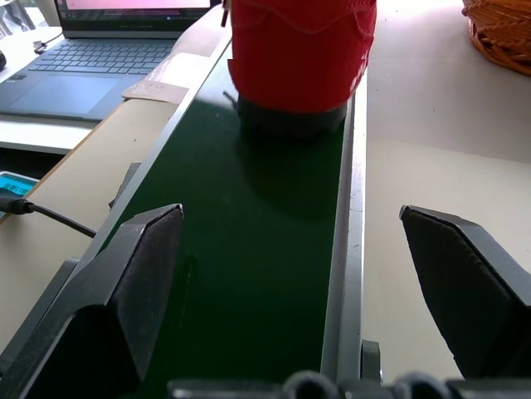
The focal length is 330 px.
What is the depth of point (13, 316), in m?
0.172
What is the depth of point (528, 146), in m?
0.244
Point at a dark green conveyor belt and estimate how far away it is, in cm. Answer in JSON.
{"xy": [248, 249], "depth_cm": 12.2}
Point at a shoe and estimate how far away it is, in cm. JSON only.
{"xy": [300, 55], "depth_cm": 14.0}
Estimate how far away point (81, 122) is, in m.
0.438
